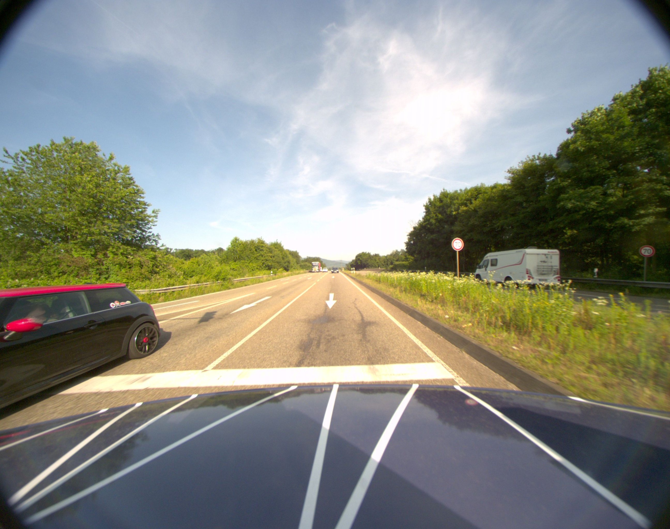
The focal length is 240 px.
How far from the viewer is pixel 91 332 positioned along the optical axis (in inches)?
141

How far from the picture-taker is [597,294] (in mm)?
13589

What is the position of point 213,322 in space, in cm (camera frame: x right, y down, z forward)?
(-406, 183, 777)

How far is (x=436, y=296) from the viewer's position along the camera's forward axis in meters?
8.64

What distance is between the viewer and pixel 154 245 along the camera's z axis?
68.6 ft

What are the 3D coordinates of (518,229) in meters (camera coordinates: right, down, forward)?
(17.05, -3.51, 22.06)

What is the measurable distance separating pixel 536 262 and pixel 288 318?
14.9m

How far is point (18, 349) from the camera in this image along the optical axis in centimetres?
270

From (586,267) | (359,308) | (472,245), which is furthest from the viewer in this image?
(472,245)

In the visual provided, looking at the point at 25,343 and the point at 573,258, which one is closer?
the point at 25,343

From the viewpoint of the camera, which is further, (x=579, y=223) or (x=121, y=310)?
(x=579, y=223)

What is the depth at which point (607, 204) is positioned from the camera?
48.2 ft

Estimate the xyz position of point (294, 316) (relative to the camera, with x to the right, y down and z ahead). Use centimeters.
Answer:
(-147, 169, 815)

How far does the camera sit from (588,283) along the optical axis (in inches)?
579

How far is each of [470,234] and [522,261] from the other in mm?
15456

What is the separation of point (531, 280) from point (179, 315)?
746 inches

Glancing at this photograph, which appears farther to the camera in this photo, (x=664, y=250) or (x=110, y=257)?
(x=664, y=250)

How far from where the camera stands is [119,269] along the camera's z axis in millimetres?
15367

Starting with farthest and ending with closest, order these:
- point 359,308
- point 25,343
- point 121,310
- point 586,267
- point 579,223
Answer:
1. point 586,267
2. point 579,223
3. point 359,308
4. point 121,310
5. point 25,343

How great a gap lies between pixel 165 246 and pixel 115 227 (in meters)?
6.99

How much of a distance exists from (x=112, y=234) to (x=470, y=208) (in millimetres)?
35221

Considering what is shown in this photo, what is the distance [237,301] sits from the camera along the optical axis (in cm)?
1313

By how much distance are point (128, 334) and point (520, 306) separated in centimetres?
851
